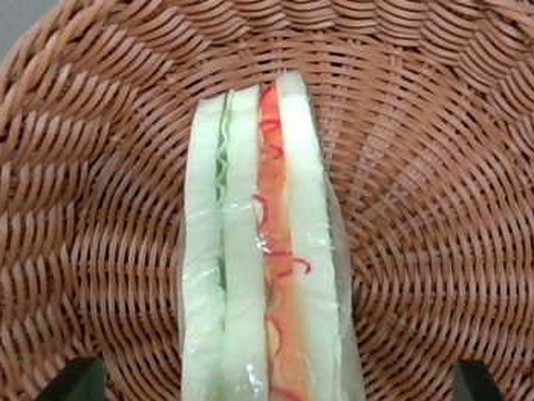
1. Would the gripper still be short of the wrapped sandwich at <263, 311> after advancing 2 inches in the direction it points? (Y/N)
N
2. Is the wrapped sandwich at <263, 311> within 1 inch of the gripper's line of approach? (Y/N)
Y
